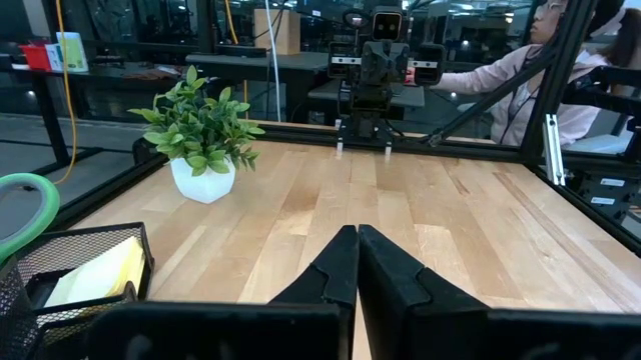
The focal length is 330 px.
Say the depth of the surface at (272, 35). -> Maybe 107.1 centimetres.
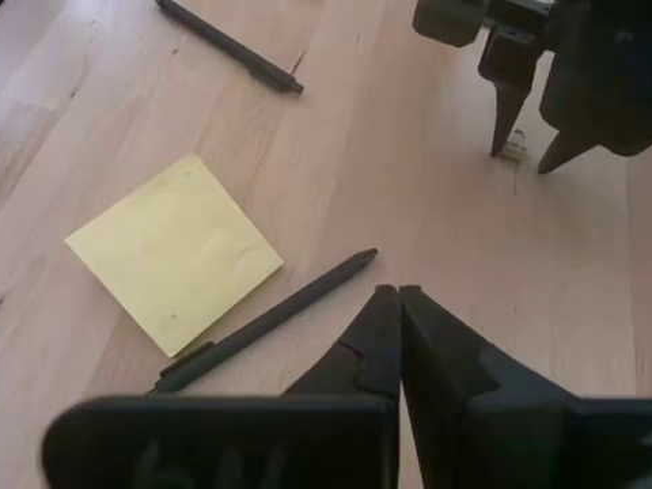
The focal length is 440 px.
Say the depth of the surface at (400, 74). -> Maybe 32.1 centimetres.
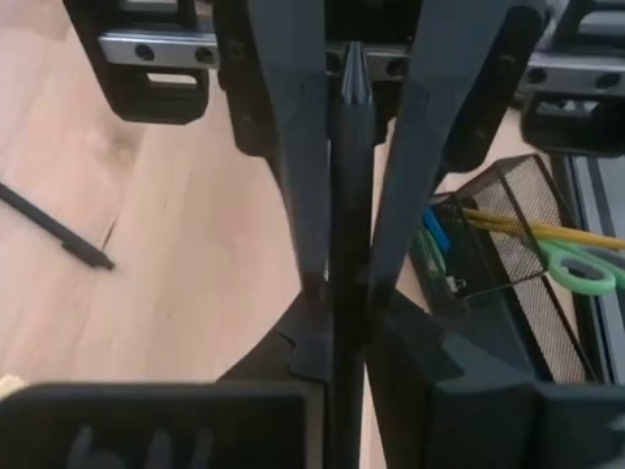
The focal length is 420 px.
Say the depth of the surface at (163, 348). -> Maybe 31.9 centimetres.
